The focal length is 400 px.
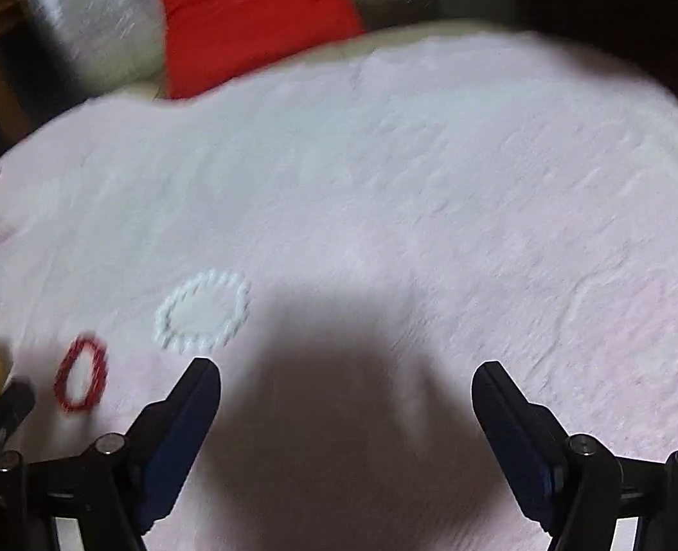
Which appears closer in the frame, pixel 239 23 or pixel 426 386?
pixel 426 386

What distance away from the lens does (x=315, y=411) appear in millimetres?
182

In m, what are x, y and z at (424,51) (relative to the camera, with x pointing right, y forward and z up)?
(0.100, 0.401, 0.261)

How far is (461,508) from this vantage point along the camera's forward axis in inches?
5.33

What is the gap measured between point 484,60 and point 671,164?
0.745ft

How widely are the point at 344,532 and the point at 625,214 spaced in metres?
0.23

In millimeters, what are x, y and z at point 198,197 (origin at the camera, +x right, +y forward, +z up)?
(-125, 330, 69)

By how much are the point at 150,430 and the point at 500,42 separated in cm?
49.2

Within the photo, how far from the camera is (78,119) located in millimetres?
562

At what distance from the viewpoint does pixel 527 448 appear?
7.4 centimetres

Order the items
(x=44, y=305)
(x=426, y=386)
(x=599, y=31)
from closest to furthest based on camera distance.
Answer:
(x=426, y=386) < (x=44, y=305) < (x=599, y=31)

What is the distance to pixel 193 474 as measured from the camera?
174 millimetres

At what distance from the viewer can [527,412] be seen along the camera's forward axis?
0.08 meters

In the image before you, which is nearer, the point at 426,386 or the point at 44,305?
the point at 426,386

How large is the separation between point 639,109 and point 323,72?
357 millimetres

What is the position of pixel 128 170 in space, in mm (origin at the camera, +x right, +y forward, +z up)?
(-272, 444, 133)

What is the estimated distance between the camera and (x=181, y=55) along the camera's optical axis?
654 mm

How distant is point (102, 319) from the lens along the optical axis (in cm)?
26.5

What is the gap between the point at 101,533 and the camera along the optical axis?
1.85 inches

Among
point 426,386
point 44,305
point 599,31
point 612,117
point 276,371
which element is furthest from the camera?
point 599,31

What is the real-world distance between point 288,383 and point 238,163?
0.23 metres

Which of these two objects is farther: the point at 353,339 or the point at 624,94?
the point at 624,94

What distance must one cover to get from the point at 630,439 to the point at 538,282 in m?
0.10
